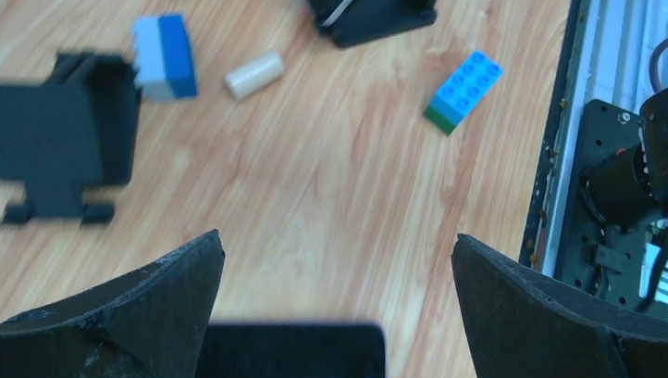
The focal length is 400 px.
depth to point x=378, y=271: 31.8 cm
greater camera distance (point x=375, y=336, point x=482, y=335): Point x=375, y=336
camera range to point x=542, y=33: 42.0 cm
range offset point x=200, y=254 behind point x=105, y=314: 4.9 cm
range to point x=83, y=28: 36.1 cm
